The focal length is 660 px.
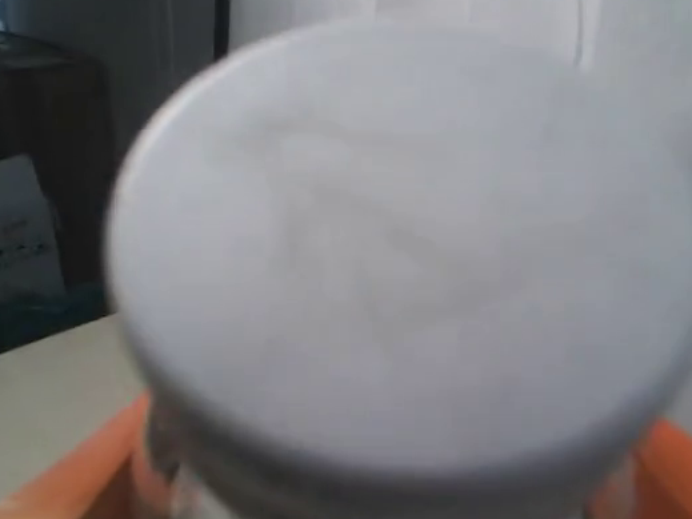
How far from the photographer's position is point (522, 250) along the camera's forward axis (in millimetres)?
63

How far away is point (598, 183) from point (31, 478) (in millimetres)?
725

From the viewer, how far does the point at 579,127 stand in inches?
2.74

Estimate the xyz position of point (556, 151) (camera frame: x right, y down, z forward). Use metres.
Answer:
(0.022, -0.011, 0.068)

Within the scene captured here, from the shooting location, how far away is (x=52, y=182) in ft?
4.535

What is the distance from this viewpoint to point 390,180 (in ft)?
0.221

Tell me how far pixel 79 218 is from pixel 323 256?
148.8 centimetres

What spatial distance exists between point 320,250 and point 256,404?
0.016 metres

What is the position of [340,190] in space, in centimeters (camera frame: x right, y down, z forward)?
(-0.1, -0.7, 6.7)

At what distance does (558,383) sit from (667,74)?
515 millimetres

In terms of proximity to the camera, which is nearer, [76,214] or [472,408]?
[472,408]

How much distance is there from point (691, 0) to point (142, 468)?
514 mm

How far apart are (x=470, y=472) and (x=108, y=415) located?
76.7cm

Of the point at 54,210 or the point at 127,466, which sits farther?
the point at 54,210

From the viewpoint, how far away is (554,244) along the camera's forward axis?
2.52 inches

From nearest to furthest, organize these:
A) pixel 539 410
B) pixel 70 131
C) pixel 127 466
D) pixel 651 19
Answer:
pixel 539 410 < pixel 127 466 < pixel 651 19 < pixel 70 131

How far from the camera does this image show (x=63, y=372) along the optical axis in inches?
32.29

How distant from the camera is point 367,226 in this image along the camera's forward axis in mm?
65

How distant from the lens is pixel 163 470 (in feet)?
0.301

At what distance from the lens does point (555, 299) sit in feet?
0.202

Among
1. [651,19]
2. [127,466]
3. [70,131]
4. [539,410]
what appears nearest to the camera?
[539,410]

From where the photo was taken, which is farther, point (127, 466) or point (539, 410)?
point (127, 466)

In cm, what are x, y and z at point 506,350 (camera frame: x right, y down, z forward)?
(1.5, 0.8, 6.0)
